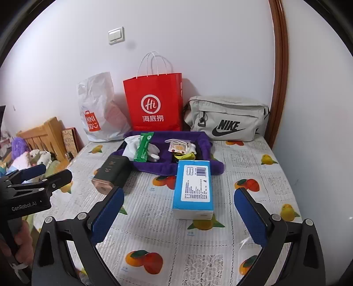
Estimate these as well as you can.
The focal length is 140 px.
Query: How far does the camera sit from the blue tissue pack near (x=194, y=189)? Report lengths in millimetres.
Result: 304 mm
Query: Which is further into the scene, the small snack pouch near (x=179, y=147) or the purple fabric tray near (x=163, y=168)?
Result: the small snack pouch
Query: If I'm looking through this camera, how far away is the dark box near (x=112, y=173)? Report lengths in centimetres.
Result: 34.7 cm
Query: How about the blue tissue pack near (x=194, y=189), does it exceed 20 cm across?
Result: no
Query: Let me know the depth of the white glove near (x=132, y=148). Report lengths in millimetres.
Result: 460 mm
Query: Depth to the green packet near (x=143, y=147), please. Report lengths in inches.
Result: 17.9 in
